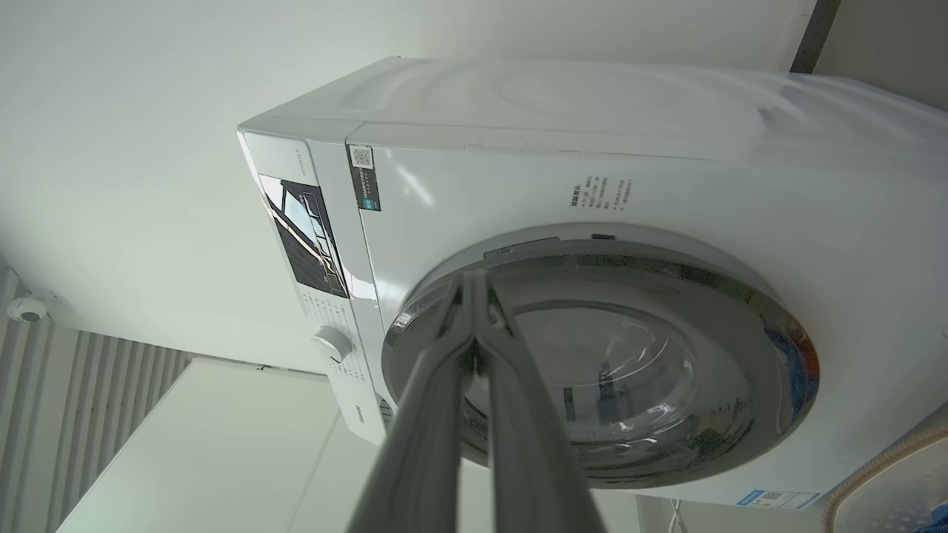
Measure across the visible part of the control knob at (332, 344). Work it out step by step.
Actual size ≈ 5.8 cm
Edges: (318, 328), (345, 358)
Size in the image = sqrt((345 - 318)^2 + (358 - 328)^2) = 40 px
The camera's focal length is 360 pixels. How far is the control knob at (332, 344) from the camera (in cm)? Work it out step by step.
Distance = focal length * actual size / size in the image = 360 * 5.8 / 40 = 52.2 cm
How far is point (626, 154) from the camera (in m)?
0.299
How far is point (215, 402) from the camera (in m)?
1.531
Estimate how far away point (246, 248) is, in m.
1.244
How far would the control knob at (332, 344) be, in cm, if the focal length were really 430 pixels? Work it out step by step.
Distance = focal length * actual size / size in the image = 430 * 5.8 / 40 = 62.4 cm
